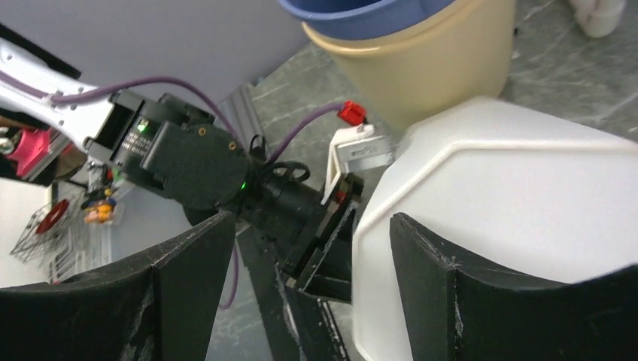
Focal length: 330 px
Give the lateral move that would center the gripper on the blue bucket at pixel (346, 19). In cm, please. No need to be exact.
2 cm to the right.
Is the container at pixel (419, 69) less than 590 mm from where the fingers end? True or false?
True.
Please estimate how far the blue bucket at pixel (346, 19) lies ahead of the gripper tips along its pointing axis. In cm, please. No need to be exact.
20 cm.
